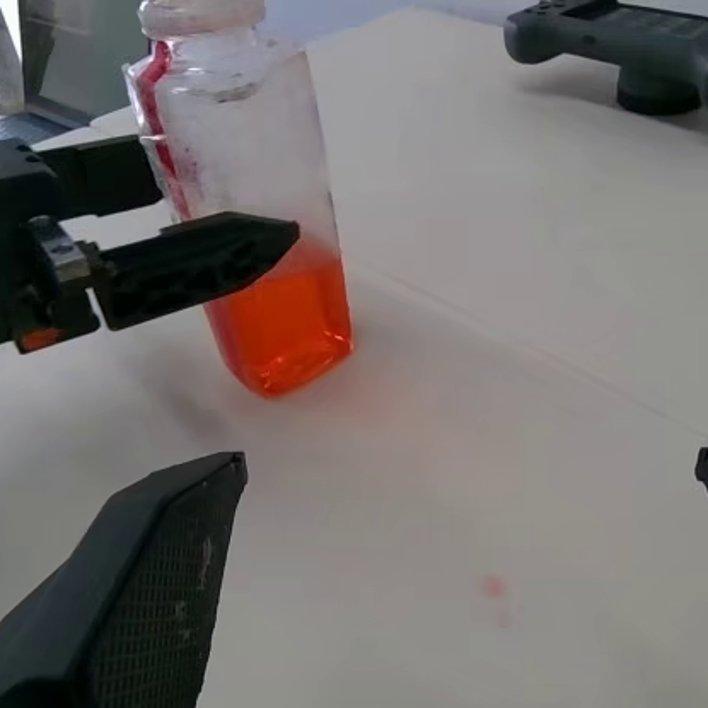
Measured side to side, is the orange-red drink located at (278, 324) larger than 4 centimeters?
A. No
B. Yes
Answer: B
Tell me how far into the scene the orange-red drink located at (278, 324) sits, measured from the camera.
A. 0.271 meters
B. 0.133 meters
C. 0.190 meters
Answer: A
